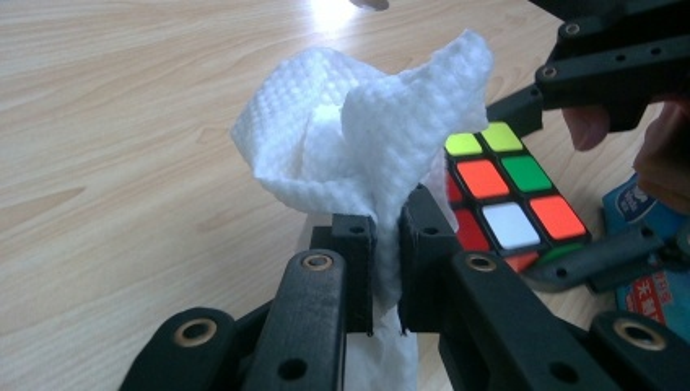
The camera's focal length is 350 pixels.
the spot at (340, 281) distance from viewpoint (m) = 0.064
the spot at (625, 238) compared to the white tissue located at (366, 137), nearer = white tissue located at (366, 137)
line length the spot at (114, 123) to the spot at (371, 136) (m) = 0.194
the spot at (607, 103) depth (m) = 0.145
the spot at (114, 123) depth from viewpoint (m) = 0.211
